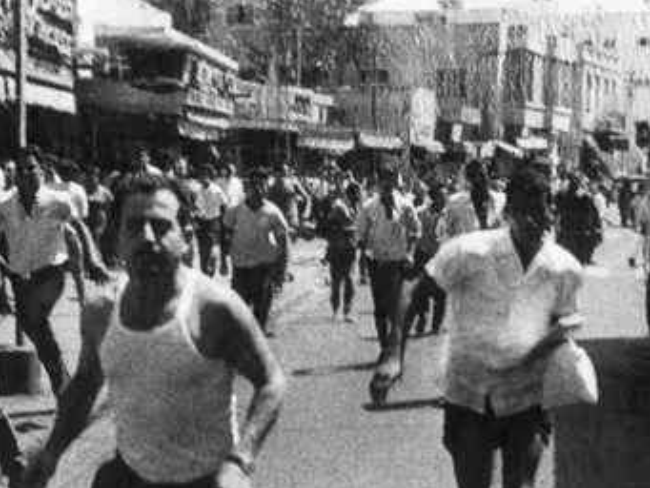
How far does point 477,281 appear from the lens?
18.6 ft

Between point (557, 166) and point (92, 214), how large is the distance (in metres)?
41.3

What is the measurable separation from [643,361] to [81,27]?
22584 millimetres

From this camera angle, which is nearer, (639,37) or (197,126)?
(197,126)

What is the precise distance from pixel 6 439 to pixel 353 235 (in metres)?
8.31

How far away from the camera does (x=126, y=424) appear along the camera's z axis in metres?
4.19

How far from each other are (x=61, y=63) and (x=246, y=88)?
71.6 feet

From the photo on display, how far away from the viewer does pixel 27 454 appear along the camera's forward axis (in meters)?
8.72

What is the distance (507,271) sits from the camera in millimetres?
5622

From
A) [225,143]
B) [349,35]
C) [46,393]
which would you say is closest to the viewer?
[46,393]

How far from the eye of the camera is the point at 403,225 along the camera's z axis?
13.4m

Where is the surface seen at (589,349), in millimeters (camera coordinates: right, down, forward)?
(2603, 1041, 14943)

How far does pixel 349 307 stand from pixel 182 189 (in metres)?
13.6

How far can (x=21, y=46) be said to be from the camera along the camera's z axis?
17.8 meters

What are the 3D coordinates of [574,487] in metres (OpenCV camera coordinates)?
(1.32, 1.28, 8.00)

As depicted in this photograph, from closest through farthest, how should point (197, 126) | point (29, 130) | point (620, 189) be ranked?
point (29, 130)
point (197, 126)
point (620, 189)

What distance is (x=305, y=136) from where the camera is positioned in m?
52.8

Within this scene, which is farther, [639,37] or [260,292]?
[639,37]

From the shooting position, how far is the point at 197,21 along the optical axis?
58897mm

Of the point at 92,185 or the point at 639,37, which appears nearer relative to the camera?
the point at 92,185

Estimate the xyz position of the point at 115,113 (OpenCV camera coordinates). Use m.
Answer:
(-4.55, -2.83, 32.86)

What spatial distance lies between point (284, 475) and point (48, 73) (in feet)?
67.0

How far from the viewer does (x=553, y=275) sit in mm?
5591
